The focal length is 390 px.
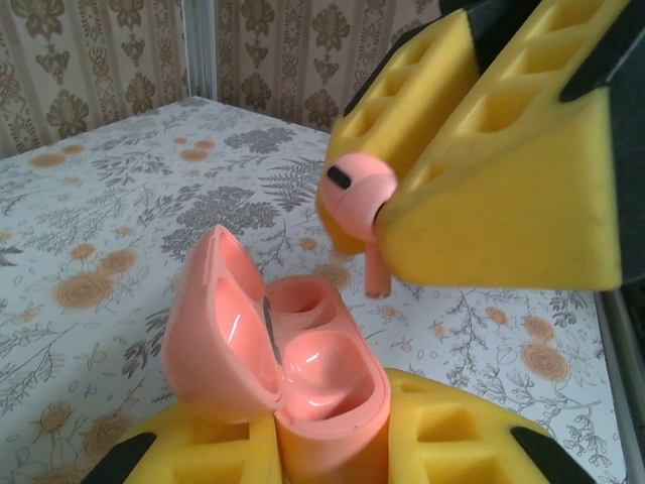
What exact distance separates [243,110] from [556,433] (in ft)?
2.228

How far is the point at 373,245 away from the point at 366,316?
287mm

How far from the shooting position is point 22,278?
13.26 inches

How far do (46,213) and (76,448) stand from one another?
280 mm

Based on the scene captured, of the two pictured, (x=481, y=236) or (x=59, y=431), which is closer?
(x=481, y=236)

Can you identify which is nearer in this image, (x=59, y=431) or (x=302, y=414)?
(x=302, y=414)

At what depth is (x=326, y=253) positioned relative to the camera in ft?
1.373

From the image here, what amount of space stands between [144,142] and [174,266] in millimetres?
296

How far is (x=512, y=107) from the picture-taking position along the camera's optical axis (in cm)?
6.6

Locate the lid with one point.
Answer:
(217, 323)

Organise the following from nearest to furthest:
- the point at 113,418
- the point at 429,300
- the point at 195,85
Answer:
the point at 113,418, the point at 429,300, the point at 195,85

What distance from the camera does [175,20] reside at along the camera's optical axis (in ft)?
2.295

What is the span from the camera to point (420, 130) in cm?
9.5

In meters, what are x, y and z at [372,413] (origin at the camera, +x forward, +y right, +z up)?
(0.064, 0.008, -0.028)

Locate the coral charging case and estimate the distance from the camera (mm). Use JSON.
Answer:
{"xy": [302, 373], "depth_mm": 78}

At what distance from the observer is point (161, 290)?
13.64 inches

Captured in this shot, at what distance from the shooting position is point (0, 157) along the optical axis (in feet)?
1.651

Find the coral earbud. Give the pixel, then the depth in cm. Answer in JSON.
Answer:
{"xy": [355, 192], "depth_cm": 7.4}

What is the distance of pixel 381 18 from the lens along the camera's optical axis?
616 mm

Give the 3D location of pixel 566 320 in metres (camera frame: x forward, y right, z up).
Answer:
(0.380, 0.235, -0.076)
